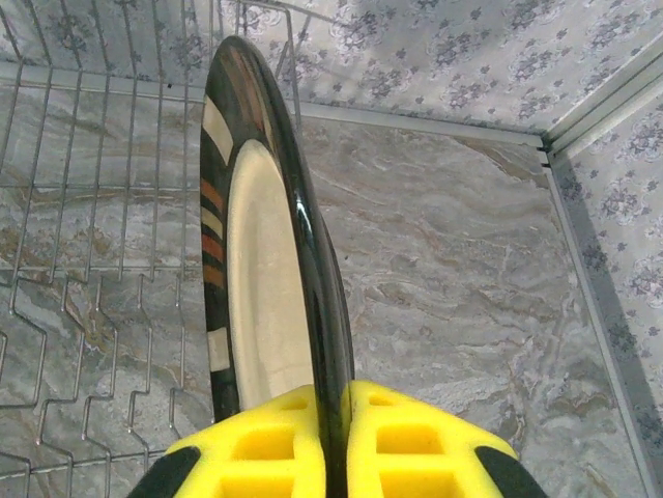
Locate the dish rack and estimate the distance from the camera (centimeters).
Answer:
(93, 260), 36.5 centimeters

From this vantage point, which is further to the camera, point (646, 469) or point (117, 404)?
point (646, 469)

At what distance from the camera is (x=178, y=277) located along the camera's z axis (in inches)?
14.82

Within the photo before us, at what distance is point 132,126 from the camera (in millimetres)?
425

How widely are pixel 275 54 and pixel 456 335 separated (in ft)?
1.220

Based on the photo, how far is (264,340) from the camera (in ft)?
0.693

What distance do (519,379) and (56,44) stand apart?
607 millimetres

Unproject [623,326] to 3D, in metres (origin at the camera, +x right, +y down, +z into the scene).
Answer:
(0.394, 0.104, 0.544)

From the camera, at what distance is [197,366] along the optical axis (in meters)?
0.356

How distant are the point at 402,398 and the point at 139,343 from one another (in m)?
0.328

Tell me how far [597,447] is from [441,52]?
476 millimetres

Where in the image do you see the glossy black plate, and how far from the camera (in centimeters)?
(266, 301), 20.4 centimeters

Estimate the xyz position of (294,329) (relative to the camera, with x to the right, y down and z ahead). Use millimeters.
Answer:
(-17, 36, 183)

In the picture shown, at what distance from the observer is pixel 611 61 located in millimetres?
511

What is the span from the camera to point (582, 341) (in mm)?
485

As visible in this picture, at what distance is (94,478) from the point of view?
306 mm

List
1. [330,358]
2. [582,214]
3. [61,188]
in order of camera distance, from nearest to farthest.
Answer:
1. [330,358]
2. [61,188]
3. [582,214]

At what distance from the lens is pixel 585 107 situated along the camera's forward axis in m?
0.577

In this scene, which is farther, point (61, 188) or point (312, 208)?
point (61, 188)
